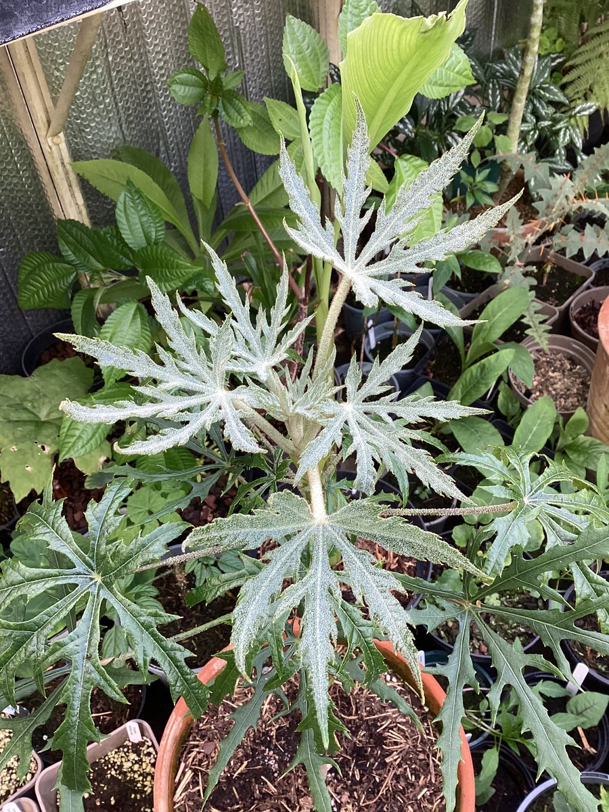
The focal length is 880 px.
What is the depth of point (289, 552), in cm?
86.9
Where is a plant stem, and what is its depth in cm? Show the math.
Pixel: (251, 208)
Edges: (214, 118), (298, 297)
Apparent size = sqrt((298 - 214)^2 + (297 - 118)^2) = 198 px
Actual size ≈ 27.7 cm
Distance from the camera = focal length * actual size / apparent size = 880 * 27.7 / 198 = 123.1 cm
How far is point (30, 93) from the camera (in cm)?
126.3
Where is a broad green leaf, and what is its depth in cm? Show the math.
Pixel: (141, 179)
Edges: (76, 162), (195, 241)
Apparent size = sqrt((195 - 76)^2 + (241 - 162)^2) = 143 px
Actual size ≈ 21.2 cm
Distance from the camera = focal length * actual size / apparent size = 880 * 21.2 / 143 = 130.5 cm
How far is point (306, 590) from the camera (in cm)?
85.5
